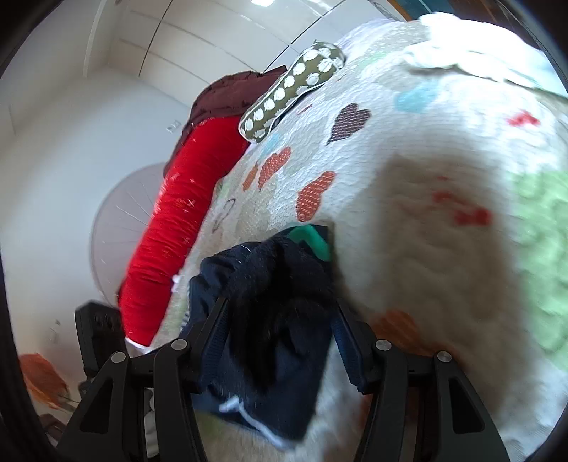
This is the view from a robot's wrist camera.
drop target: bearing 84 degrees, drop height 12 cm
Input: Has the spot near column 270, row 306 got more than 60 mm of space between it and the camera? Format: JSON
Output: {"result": true}
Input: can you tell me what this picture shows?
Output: a tilted view from a gripper camera shows a dark piece of cloth lying on a bed with a heart-patterned cover, with red and green cushions beyond it.
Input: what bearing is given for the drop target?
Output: the bearing given for the drop target is 84 degrees.
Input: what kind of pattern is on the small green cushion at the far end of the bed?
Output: it has rows of white dots on a dark green background.
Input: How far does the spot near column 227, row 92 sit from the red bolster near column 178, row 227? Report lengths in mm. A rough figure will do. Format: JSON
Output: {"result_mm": 613}
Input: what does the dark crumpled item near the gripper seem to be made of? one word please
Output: fabric
